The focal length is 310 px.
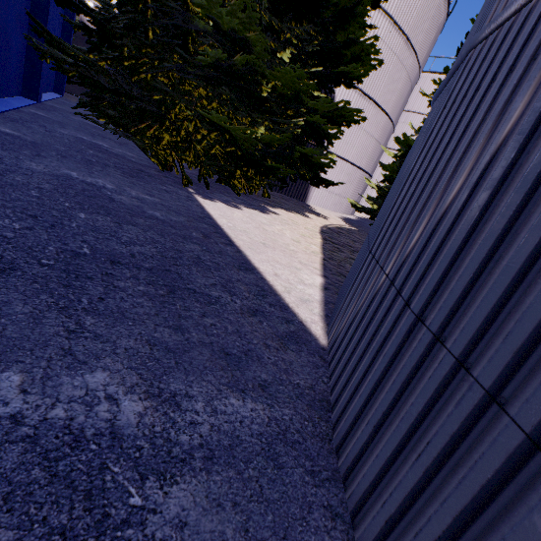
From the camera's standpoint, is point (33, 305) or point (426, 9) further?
point (426, 9)

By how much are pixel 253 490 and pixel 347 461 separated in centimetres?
56

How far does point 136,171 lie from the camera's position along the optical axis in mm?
7311

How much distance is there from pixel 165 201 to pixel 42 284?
3.83m

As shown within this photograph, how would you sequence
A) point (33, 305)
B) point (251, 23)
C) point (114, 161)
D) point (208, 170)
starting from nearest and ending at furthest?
point (33, 305) < point (251, 23) < point (114, 161) < point (208, 170)

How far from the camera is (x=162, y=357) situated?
207 centimetres

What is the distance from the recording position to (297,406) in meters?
2.12

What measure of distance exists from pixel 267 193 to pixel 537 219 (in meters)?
11.6

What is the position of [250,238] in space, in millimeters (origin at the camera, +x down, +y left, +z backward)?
(-580, 366, -5699)

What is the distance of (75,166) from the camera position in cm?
566

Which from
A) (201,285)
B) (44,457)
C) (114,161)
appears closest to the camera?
(44,457)

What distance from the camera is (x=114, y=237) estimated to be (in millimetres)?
3525

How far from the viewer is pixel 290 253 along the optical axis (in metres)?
5.83

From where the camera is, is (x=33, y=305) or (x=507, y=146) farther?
(x=33, y=305)

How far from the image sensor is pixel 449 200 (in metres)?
1.76

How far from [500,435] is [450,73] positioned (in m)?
3.36

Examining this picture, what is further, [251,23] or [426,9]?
[426,9]

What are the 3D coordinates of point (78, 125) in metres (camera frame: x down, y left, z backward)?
(-4.87, 6.45, -10.69)

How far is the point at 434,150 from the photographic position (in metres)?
2.36

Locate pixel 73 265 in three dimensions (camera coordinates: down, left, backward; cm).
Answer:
(-5, 167, -269)

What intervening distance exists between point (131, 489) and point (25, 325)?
1.22 m

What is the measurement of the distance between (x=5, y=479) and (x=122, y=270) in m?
1.96

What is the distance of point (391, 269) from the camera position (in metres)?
2.20
